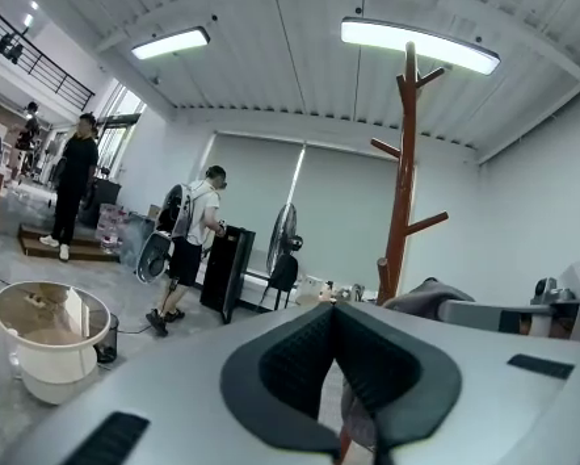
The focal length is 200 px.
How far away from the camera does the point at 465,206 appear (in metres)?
2.080

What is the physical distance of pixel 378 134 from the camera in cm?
240.1

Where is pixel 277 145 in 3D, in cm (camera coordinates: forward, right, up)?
(301.7, -23.4, 138.9)

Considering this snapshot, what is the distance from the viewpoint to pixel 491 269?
170.9cm

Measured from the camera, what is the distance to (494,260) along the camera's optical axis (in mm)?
1682

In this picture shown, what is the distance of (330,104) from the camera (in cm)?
227.1

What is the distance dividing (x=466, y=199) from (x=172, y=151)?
16.233 ft

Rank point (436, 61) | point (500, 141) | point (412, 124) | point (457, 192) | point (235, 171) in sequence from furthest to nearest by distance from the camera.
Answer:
point (235, 171) → point (457, 192) → point (500, 141) → point (436, 61) → point (412, 124)

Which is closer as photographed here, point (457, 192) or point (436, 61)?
point (436, 61)

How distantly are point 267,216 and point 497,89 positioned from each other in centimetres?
325.4

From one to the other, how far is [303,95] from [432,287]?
9.098 feet

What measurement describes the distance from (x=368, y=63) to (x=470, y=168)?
215.3cm

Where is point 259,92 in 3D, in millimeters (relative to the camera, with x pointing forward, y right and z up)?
(2403, -505, 1924)

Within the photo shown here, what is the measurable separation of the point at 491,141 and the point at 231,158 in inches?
155.09

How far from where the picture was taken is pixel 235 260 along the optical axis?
2.146m

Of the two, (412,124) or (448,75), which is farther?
(448,75)

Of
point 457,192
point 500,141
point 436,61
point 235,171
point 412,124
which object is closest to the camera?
point 412,124

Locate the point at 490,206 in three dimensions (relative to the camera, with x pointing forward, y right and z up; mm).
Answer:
(1822, 2658, 271)

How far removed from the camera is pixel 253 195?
302.7 cm

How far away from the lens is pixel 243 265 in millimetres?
2303

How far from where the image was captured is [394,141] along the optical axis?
2344mm

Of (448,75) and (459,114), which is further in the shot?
(459,114)

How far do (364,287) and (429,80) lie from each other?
8.414ft
